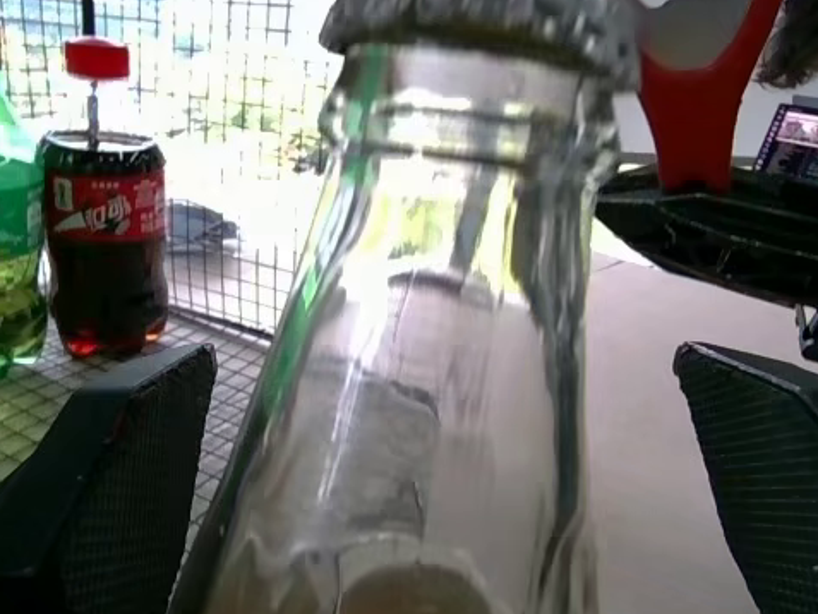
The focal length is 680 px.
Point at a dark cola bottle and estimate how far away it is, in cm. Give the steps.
Pixel: (103, 170)
Edges: (98, 38), (106, 351)
Size in pixels = √((106 − 98)² + (351 − 38)²) = 313 px
Physical size ≈ 15.5 cm
Distance from the camera = focal length × physical size ÷ size in pixels = 680 × 15.5 ÷ 313 = 33.7 cm
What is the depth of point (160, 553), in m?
0.07
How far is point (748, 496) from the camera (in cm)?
8.0
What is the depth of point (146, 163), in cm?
33.1
